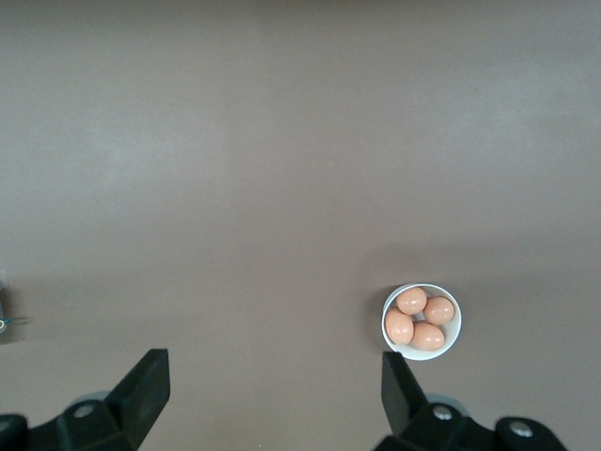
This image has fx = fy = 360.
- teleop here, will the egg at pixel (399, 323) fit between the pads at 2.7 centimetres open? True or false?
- False
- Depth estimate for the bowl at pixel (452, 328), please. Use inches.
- 22.0 inches
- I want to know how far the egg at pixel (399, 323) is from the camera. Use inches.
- 21.3 inches
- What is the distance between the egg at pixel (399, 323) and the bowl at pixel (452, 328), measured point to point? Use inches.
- 3.5 inches
